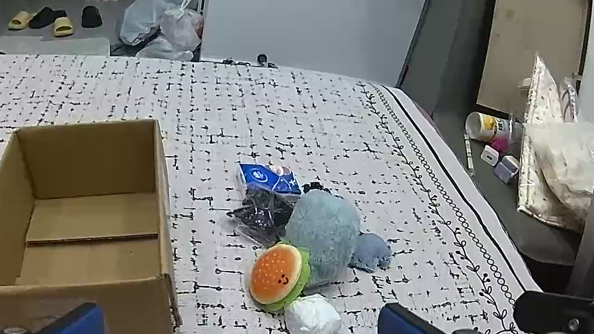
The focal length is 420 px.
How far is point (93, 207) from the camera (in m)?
0.436
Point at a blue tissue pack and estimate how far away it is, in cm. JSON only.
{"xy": [255, 176], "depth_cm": 50.8}
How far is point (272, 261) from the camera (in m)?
0.381
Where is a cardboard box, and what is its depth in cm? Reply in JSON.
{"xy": [70, 227], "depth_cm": 41.2}
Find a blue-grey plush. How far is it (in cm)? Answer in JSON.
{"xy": [322, 225], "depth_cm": 39.4}
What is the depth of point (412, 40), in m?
1.668
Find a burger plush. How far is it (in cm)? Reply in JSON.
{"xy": [278, 278], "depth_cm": 37.0}
